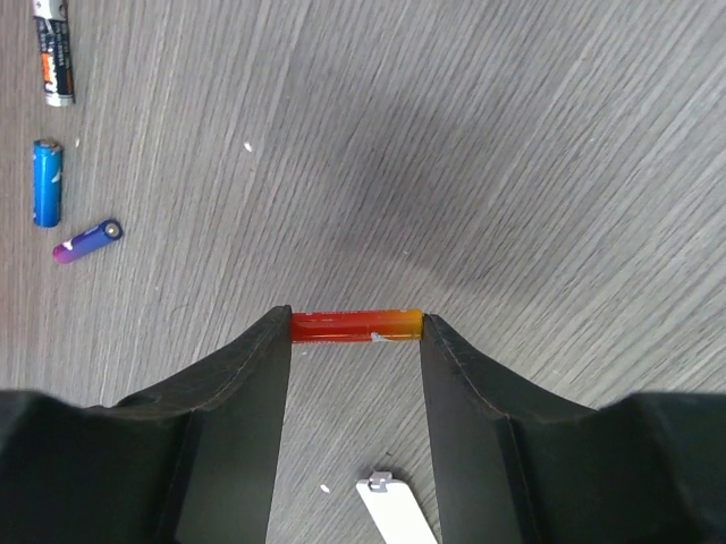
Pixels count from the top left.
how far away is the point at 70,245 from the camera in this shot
approx. 21.1 cm
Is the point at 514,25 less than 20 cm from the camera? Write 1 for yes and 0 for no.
1
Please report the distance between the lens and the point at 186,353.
approx. 22.6 cm
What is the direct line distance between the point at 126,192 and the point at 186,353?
approx. 8.4 cm
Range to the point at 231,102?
approx. 16.6 cm
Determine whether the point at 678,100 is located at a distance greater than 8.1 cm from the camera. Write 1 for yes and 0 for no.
1
